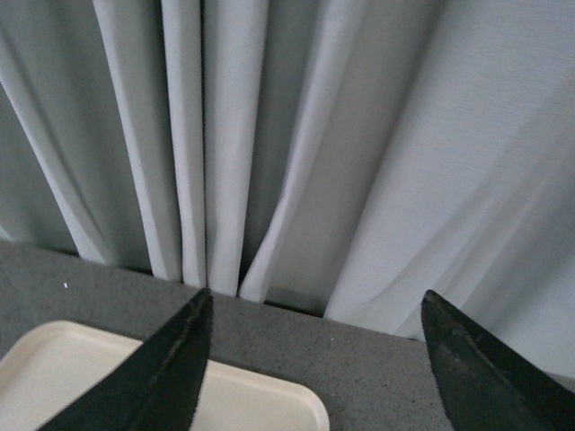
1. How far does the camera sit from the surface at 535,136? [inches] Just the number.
9
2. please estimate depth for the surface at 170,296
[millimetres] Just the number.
424
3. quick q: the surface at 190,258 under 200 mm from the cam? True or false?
false
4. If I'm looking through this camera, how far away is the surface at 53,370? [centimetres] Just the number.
34
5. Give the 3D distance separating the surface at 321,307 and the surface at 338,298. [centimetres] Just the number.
4
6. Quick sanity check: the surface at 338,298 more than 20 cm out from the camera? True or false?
true
